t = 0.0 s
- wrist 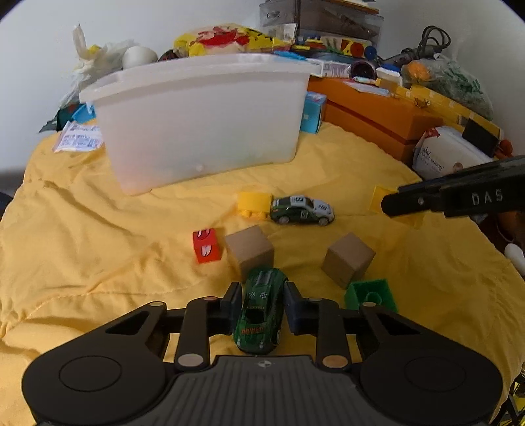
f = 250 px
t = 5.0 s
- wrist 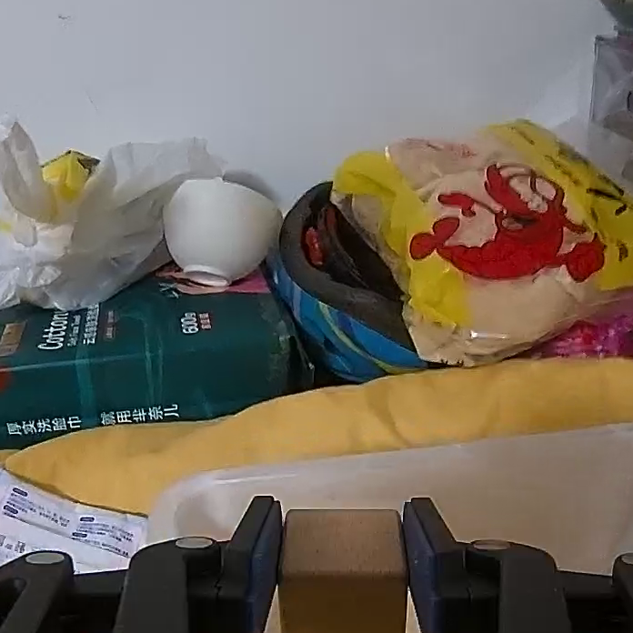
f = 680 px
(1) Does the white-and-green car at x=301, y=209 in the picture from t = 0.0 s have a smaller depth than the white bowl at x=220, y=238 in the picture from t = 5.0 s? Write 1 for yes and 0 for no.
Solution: 1
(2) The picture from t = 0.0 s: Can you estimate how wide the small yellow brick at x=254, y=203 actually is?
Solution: ~1.3 inches
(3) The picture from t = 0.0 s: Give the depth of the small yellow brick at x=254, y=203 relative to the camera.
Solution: ~9.4 inches
